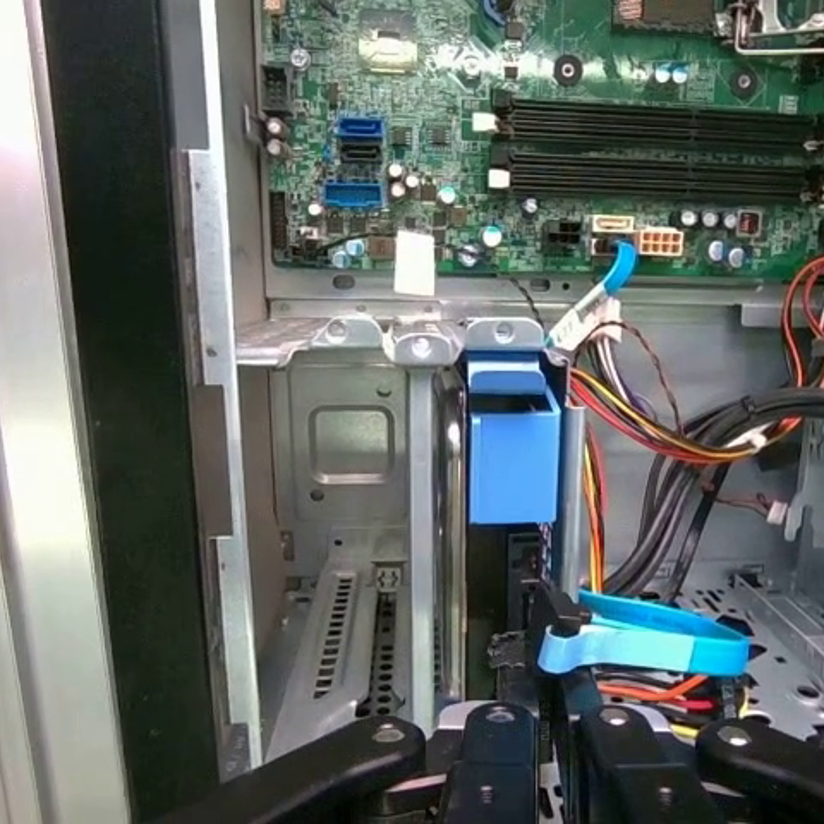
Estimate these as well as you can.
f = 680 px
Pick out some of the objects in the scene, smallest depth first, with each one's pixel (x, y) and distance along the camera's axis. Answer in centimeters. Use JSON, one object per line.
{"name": "blue plastic latch", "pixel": [620, 630], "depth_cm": 15.2}
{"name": "blue plastic latch", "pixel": [514, 414], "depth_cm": 16.0}
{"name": "black RAM slot", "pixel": [522, 121], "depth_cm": 27.7}
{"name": "black RAM slot", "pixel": [539, 174], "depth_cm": 28.4}

